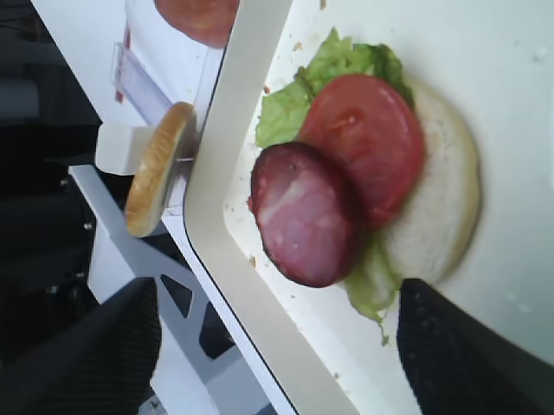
So how far is the glossy red tomato slice at pixel x=373, y=143 from the surface at x=87, y=47? Report lengths in cm. approx. 40.1 centimetres
When you look at this picture and think about how far things are from the camera, which would you say is nearer, the glossy red tomato slice at pixel x=373, y=143 or the surface at x=116, y=308? the surface at x=116, y=308
Would you say the surface at x=87, y=47 or the surface at x=127, y=169 is farther from the camera? the surface at x=87, y=47
Which sits closer to the camera, the surface at x=224, y=226 or the surface at x=63, y=209, in this frame? the surface at x=224, y=226
How far from the camera would you say the surface at x=465, y=202 is? Report lengths in cm. approx. 14.3 centimetres
Does the surface at x=484, y=37 sit beyond the 33 centimetres mark from the camera? Yes or no? no
How far off is the surface at x=127, y=169 from the surface at x=224, y=226? Report lengths in cm. approx. 7.7 centimetres
